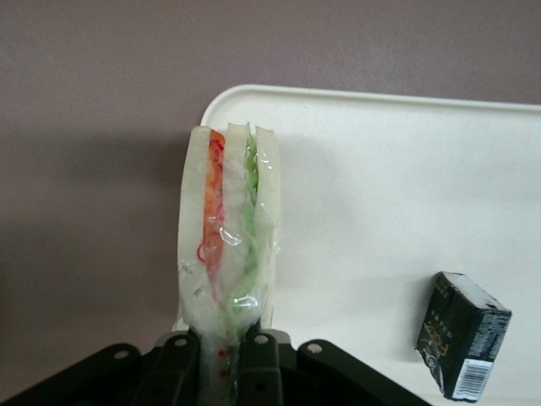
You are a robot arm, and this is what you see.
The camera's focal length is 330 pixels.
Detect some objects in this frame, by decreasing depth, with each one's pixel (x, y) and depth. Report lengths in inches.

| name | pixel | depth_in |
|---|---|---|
| white tray | [382, 194] | 9.8 |
| black small box | [463, 328] | 8.6 |

